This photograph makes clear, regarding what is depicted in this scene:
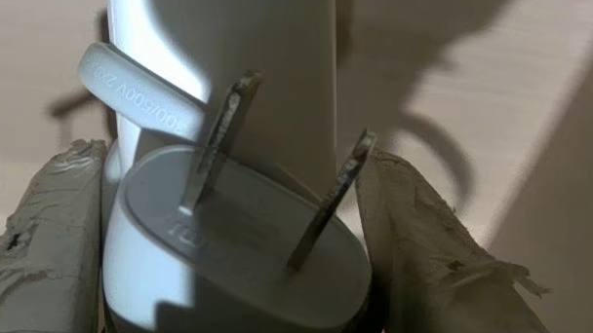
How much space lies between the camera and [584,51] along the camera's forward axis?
9.67 inches

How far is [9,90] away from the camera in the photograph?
229mm

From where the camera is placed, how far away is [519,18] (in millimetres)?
241

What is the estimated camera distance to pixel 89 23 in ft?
0.725

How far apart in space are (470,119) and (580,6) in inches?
2.04

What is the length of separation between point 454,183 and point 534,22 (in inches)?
2.70

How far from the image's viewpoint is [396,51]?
0.242 meters

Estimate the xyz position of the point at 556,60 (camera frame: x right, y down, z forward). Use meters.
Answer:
(0.092, -0.038, 0.252)

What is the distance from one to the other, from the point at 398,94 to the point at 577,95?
61mm

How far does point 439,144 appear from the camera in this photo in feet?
0.868

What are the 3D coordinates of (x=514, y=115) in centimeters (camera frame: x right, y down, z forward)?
(8.1, -1.9, 26.1)

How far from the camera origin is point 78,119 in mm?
239

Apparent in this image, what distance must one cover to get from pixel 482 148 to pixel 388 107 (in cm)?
4.3

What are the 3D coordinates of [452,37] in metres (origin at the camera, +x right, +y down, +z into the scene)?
(0.054, -0.046, 0.242)

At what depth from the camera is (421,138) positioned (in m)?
0.262

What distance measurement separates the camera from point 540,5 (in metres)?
0.240
